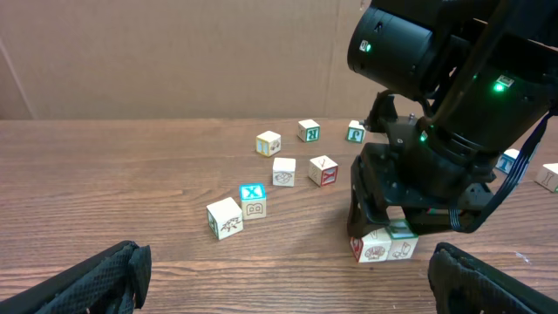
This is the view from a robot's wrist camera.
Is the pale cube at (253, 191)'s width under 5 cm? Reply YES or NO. YES
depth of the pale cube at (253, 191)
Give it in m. 0.345
